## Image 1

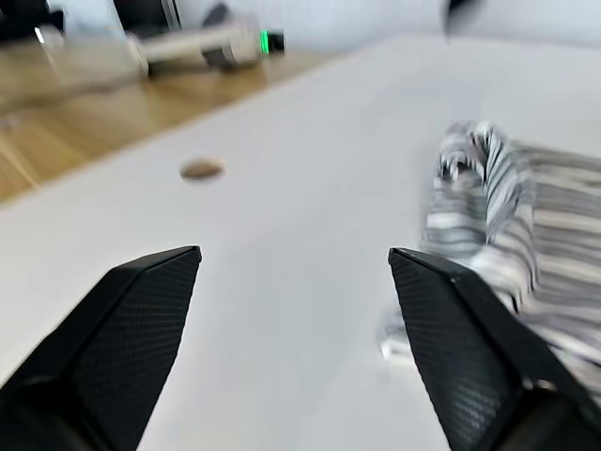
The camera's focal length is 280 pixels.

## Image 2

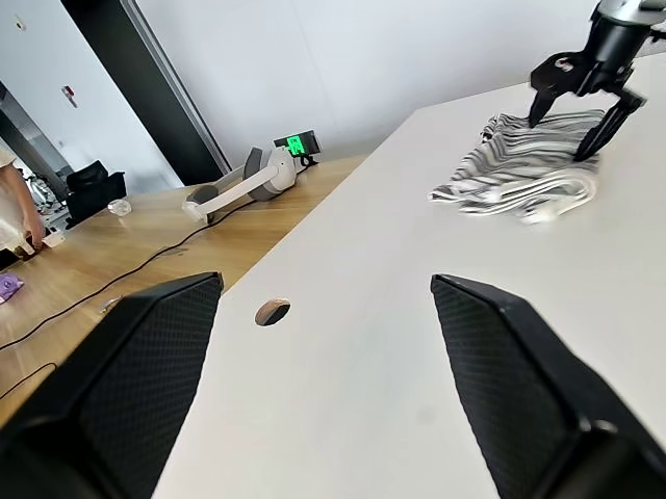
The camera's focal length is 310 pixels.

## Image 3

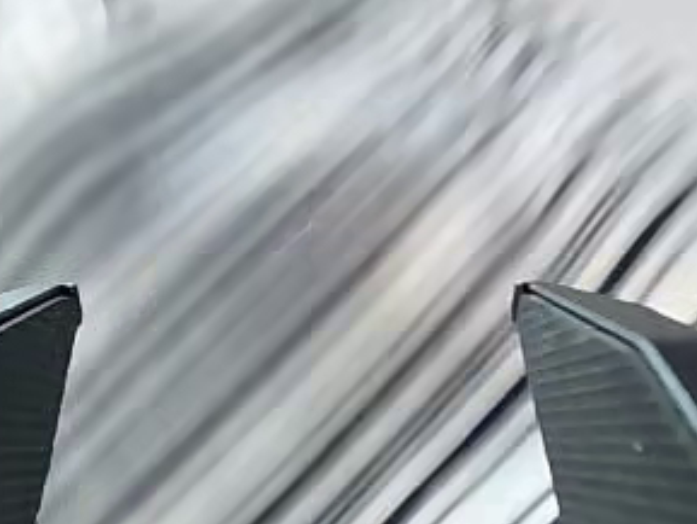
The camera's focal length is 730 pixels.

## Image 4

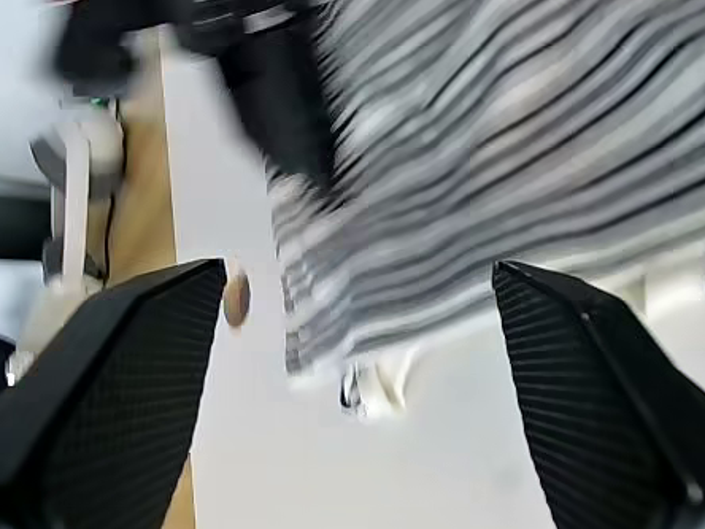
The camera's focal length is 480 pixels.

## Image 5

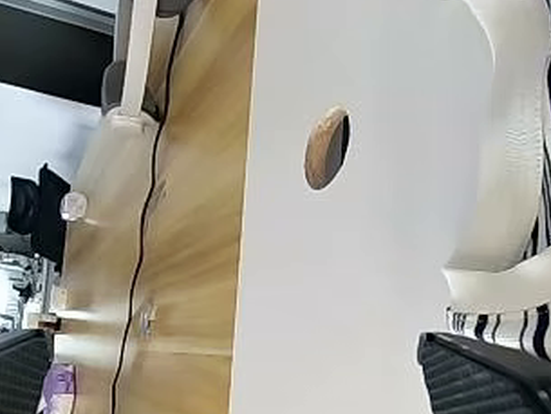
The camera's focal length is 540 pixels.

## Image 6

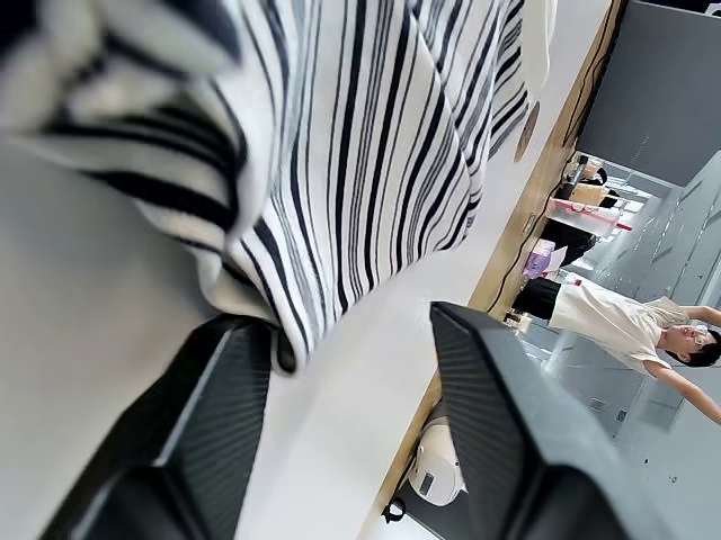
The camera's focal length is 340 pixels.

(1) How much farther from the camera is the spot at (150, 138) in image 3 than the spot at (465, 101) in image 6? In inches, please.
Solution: 1.2
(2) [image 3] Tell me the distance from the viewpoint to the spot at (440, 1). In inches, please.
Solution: 6.6
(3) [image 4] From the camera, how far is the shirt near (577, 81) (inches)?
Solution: 6.7
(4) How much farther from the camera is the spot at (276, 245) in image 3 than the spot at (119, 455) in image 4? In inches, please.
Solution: 3.1
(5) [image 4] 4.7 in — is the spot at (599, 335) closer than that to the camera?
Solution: Yes.
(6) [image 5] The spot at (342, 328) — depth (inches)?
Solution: 11.4
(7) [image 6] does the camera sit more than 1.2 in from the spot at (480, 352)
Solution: Yes.
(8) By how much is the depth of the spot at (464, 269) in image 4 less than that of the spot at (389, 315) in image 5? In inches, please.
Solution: 2.0
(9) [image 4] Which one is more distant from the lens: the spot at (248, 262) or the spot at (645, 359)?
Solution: spot at (248, 262)
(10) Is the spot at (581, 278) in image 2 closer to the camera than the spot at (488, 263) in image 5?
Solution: No.
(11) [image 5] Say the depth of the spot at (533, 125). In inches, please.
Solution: 7.7
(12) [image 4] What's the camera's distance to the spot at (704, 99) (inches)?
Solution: 5.4
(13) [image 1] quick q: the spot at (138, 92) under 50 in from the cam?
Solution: Yes.
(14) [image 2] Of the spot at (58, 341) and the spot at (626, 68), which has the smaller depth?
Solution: spot at (626, 68)
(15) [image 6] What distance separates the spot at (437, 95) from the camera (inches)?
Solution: 4.1
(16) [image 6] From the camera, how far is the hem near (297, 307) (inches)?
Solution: 3.5
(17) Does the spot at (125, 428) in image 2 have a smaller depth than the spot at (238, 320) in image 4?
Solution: Yes.
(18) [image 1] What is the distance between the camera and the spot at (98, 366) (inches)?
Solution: 2.1
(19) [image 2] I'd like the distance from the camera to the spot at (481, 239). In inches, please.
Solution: 13.9
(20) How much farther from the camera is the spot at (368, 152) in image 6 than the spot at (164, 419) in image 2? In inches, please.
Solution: 1.1
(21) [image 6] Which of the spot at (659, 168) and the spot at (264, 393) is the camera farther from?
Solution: spot at (659, 168)
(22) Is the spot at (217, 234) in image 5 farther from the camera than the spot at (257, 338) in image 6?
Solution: Yes.
